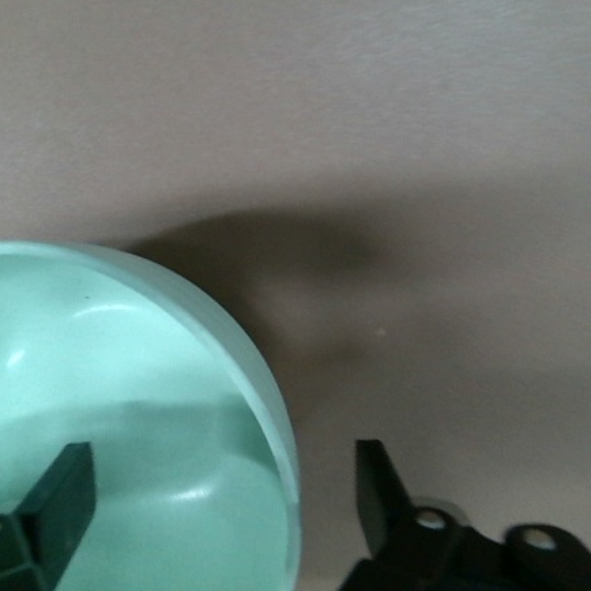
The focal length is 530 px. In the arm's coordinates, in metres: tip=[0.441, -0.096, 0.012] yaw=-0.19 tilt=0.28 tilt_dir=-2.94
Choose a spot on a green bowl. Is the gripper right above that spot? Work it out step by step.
Green bowl: at (8, 352)
Going straight down, the gripper lands at: (235, 438)
Gap right in the image ≈ -0.079 m
Gap up in the image ≈ 0.026 m
Image right, in the arm's axes = (cos(yaw), sin(yaw)) = (cos(-0.19), sin(-0.19)) = (0.982, -0.189)
Image up, in the arm's axes = (-sin(yaw), cos(yaw)) = (0.189, 0.982)
Move = gap right × image right + gap up × image up = -0.079 × (0.982, -0.189) + 0.026 × (0.189, 0.982) = (-0.073, 0.040) m
New position = tip + move = (0.441, -0.096) + (-0.073, 0.040) = (0.368, -0.056) m
Distance to move = √((-0.073)² + 0.040²) = 0.083 m
Lined up (within 0.02 m)? 0.083 ≥ 0.02, so no
